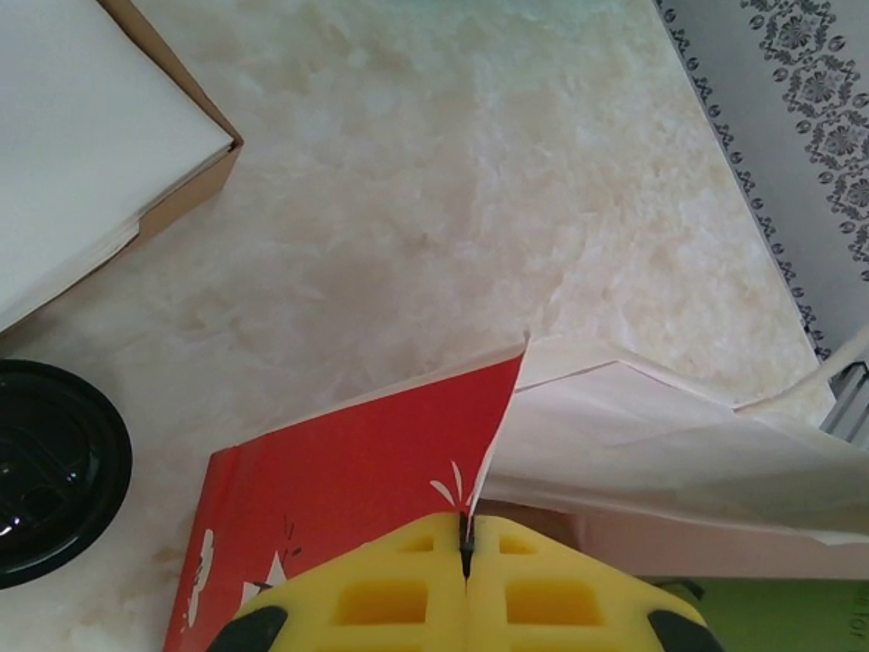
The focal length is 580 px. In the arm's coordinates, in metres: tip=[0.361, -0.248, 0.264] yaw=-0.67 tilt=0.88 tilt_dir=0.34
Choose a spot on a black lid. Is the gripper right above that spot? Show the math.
Black lid: at (52, 470)
Where the gripper would land: (207, 502)
Gap right in the picture ~ -0.067 m
Gap up in the picture ~ 0.013 m
Picture right, in the arm's axes = (cos(yaw), sin(yaw)) = (cos(-0.67), sin(-0.67)) = (0.784, -0.621)
Picture up, in the arm's axes = (-sin(yaw), cos(yaw)) = (0.621, 0.784)
Move = gap right * picture right + gap up * picture up = -0.067 * (0.784, -0.621) + 0.013 * (0.621, 0.784) = (-0.044, 0.052) m
Goal = tip + move = (0.361, -0.248) + (-0.044, 0.052) = (0.317, -0.196) m
Distance to move = sqrt((-0.044)**2 + 0.052**2) = 0.068 m
Lined up (within 0.02 m)? 0.068 >= 0.02, so no
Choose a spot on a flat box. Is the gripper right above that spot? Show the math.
Flat box: at (89, 139)
Where the gripper would land: (207, 502)
Gap right in the picture ~ -0.074 m
Gap up in the picture ~ 0.157 m
Picture right, in the arm's axes = (cos(yaw), sin(yaw)) = (cos(-0.67), sin(-0.67)) = (0.784, -0.621)
Picture up, in the arm's axes = (-sin(yaw), cos(yaw)) = (0.621, 0.784)
Move = gap right * picture right + gap up * picture up = -0.074 * (0.784, -0.621) + 0.157 * (0.621, 0.784) = (0.039, 0.169) m
Goal = tip + move = (0.361, -0.248) + (0.039, 0.169) = (0.400, -0.079) m
Distance to move = sqrt(0.039**2 + 0.169**2) = 0.173 m
Lined up (within 0.02 m)? 0.173 >= 0.02, so no
